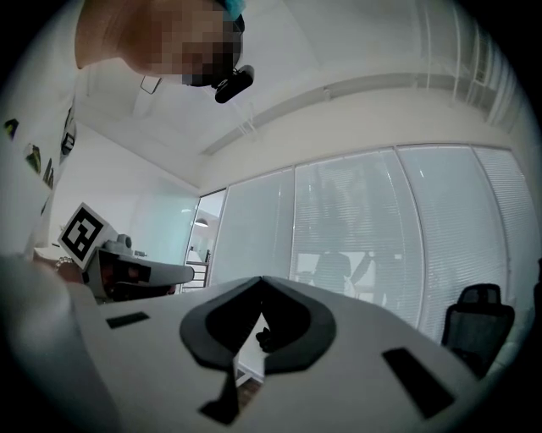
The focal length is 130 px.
Between the spot at pixel column 243, row 246 and the spot at pixel column 262, row 282, the greater distance from the camera belongs to the spot at pixel column 243, row 246.
The Euclidean distance from the spot at pixel column 262, row 282 to the spot at pixel column 231, row 179 measures 209cm.
Measured point to point, the spot at pixel column 266, row 151 and the spot at pixel column 357, row 256 are 174cm apart.
In terms of distance to the camera, between the spot at pixel column 357, row 256 and the spot at pixel column 266, row 151 the larger belongs to the spot at pixel column 266, row 151.
Relative to the camera, the spot at pixel column 228, row 164 sits at a depth of 222cm.
The spot at pixel column 231, row 179 is at a depth of 199cm.
In camera coordinates, the spot at pixel column 228, row 172 has a depth of 213cm.
